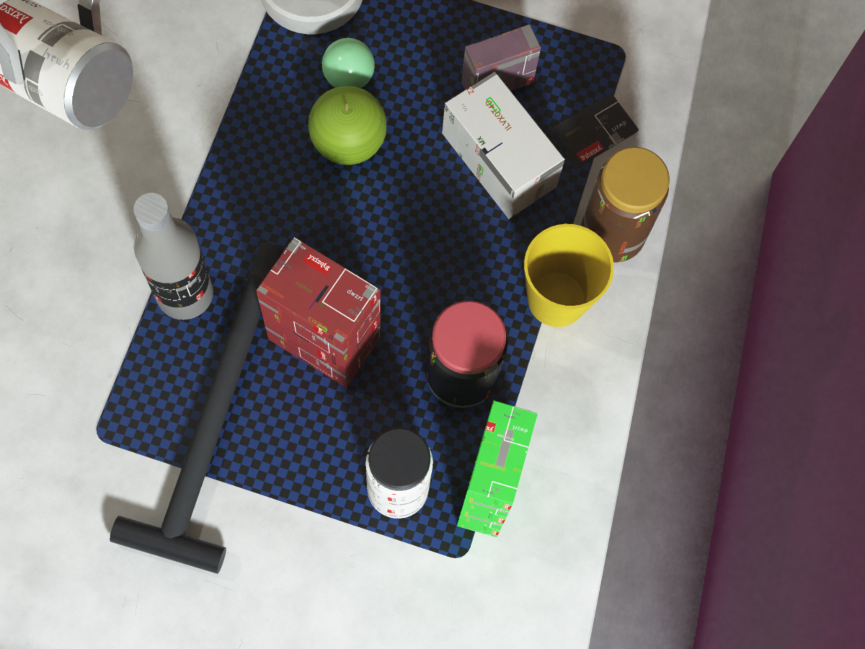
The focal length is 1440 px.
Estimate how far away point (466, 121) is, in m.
1.488
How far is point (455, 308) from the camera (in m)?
1.364
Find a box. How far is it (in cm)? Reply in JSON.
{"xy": [503, 58], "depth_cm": 150.3}
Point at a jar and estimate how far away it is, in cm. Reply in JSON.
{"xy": [466, 354], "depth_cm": 135.0}
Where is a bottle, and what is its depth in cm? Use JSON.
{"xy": [171, 259], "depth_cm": 134.5}
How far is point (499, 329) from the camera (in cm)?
135.9
